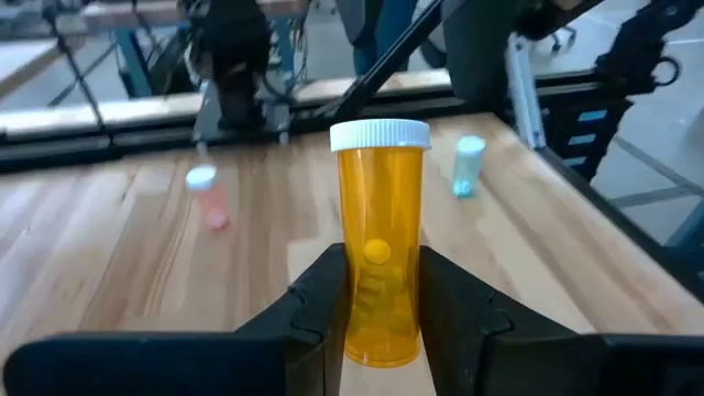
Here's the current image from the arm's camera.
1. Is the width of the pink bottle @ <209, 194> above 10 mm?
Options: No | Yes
Yes
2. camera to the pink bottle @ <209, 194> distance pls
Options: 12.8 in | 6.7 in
12.8 in
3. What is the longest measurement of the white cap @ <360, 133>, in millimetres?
26 mm
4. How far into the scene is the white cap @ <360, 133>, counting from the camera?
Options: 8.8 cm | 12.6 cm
8.8 cm
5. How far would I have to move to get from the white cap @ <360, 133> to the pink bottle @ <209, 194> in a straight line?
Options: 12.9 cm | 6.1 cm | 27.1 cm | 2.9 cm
27.1 cm
